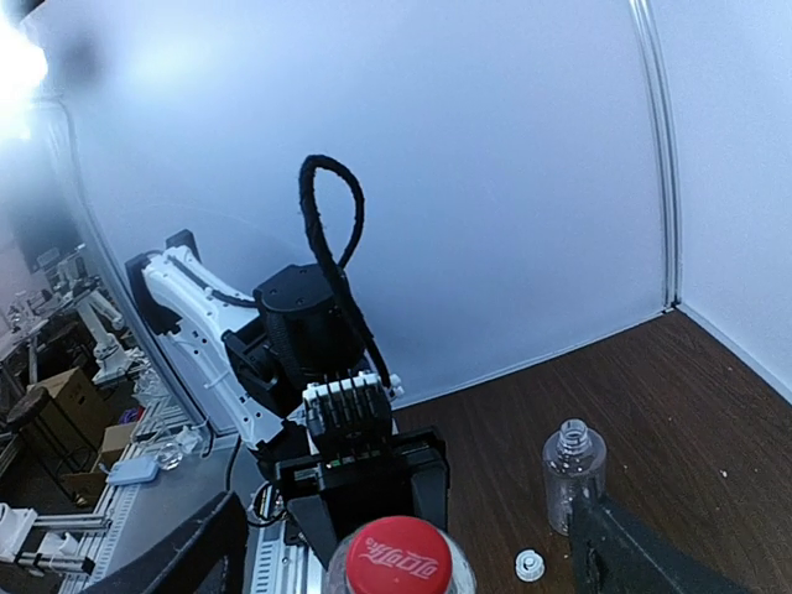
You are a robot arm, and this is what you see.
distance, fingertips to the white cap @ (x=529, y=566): 0.415m
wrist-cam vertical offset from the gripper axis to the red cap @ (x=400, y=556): 0.017m down
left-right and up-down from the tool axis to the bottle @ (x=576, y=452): 0.168m right, 0.203m down
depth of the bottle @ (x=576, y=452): 0.369m
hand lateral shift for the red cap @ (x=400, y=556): 0.002m left
